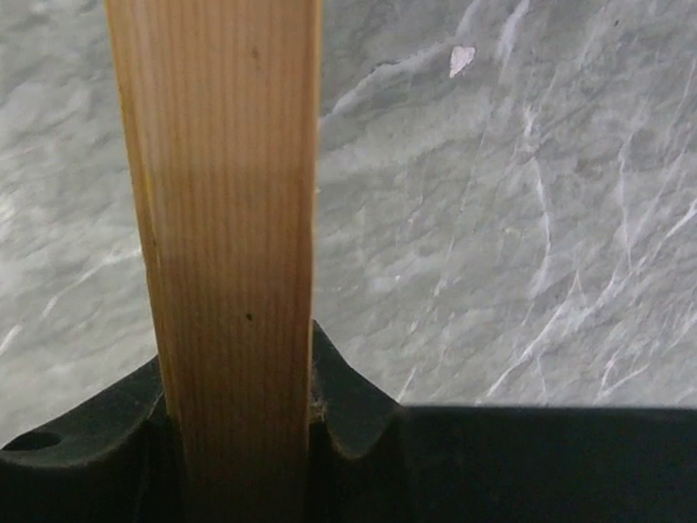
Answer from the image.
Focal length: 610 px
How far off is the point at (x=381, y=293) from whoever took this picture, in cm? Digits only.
22.4

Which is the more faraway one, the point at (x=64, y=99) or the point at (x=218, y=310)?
point at (x=64, y=99)

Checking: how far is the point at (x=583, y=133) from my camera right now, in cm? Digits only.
21.8

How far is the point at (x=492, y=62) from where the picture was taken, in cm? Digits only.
18.9

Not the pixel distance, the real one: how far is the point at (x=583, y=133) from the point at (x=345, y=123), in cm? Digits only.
9.0

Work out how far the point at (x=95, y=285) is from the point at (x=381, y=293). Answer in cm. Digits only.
10.0

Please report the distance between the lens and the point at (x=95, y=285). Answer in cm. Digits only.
17.7

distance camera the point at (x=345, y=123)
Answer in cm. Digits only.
18.0

